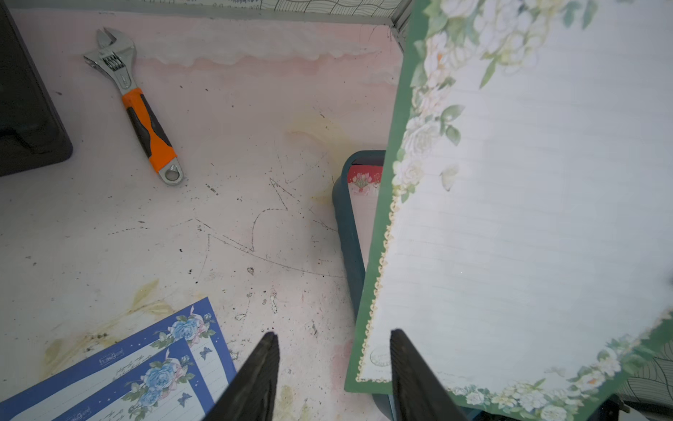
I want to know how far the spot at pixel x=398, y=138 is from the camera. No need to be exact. Its depth is about 12 cm.
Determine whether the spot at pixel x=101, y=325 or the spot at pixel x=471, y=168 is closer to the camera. It looks like the spot at pixel x=471, y=168 is nearer.
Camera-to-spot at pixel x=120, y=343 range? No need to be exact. 23 cm.
